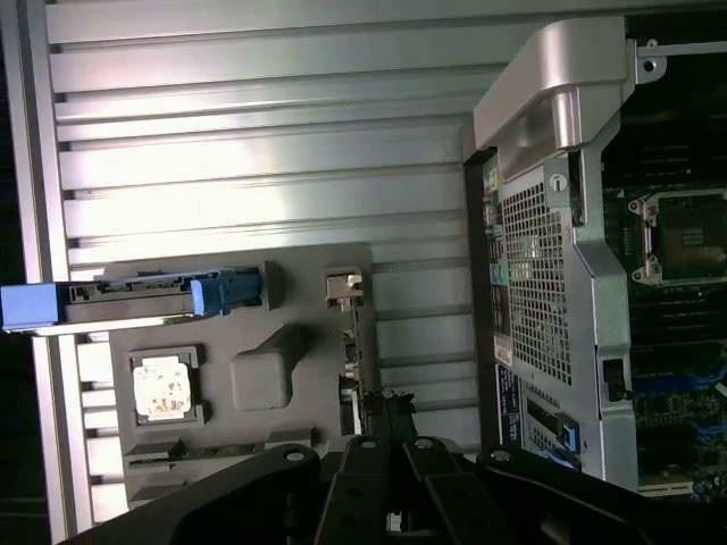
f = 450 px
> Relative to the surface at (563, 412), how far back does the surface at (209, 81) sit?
Roughly 4.8 in.
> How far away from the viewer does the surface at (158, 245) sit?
Its depth is about 14.5 in.
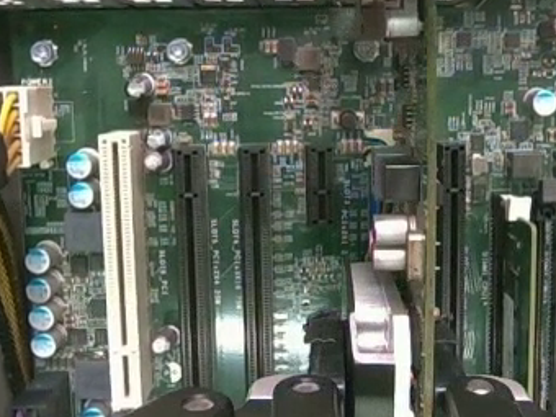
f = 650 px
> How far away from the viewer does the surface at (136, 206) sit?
Its depth is about 7.9 in.
